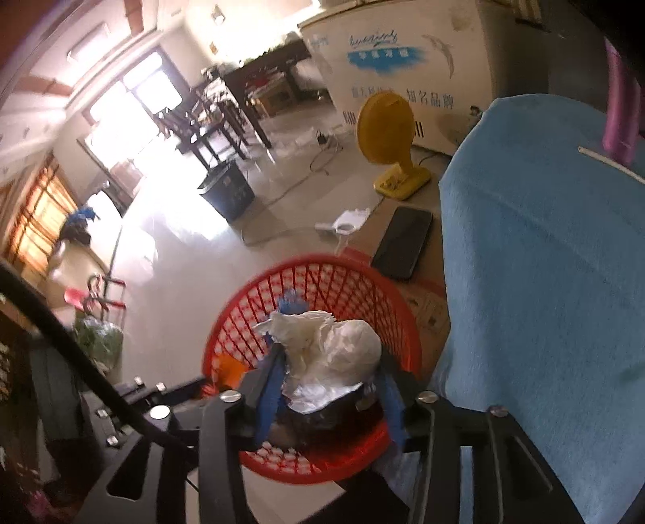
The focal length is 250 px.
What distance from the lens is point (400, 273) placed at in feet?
1.185

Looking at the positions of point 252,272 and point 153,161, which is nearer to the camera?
point 252,272

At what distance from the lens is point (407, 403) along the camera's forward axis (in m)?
0.071

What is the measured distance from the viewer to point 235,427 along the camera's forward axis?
2.50 inches

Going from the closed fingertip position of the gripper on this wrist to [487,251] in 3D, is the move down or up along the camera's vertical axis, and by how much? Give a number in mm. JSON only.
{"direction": "up", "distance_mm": 60}

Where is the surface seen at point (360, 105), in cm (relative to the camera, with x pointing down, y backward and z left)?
(-101.9, -113.0, -19.4)

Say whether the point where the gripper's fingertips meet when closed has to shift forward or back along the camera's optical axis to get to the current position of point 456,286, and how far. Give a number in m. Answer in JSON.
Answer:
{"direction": "forward", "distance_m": 0.035}

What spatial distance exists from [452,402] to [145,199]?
4.406 m

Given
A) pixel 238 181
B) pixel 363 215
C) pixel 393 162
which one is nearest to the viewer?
pixel 363 215

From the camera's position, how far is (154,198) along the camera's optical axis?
9.003 ft

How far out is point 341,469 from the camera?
0.156 metres

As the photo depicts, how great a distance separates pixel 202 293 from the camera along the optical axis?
4.097ft

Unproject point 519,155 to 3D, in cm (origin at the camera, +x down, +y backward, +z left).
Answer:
(-13.7, -17.5, -20.5)

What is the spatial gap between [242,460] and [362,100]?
4.975ft

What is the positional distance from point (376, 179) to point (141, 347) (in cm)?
175.8

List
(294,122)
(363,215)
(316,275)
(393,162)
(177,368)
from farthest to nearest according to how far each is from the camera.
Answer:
(294,122), (177,368), (393,162), (363,215), (316,275)

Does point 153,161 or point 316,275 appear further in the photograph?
point 153,161

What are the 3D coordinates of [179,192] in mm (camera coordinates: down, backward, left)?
(-1050, -2320, 1664)

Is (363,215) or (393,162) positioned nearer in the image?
(363,215)

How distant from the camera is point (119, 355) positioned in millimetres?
1389

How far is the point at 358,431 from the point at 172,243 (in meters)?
2.048

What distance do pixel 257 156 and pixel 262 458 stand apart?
2.176 m

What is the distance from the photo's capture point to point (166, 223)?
6.630 feet

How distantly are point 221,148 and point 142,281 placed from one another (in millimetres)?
1556

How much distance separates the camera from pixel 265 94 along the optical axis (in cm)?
229.3

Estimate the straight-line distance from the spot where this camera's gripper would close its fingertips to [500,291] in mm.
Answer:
118

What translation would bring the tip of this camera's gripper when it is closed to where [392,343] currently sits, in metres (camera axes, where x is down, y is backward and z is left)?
(0.024, -0.117, -0.067)
